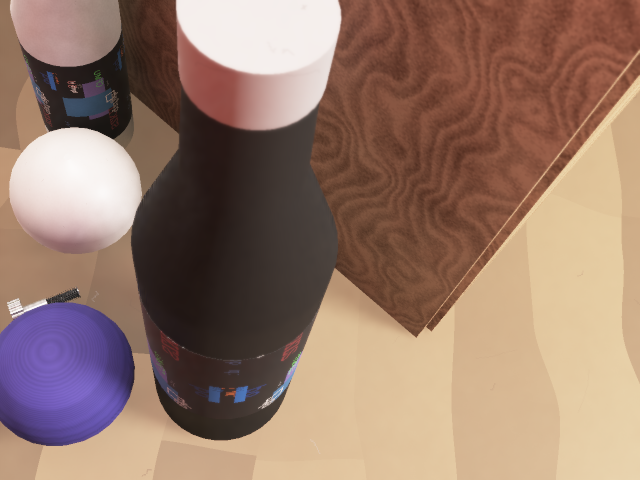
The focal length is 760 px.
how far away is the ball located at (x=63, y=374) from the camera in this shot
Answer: 27.7 centimetres
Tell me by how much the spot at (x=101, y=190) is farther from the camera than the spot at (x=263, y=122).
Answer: 17.4 centimetres
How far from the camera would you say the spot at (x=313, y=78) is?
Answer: 13.9 centimetres
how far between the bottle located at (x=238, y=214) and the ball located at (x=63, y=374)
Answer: 13.9 centimetres
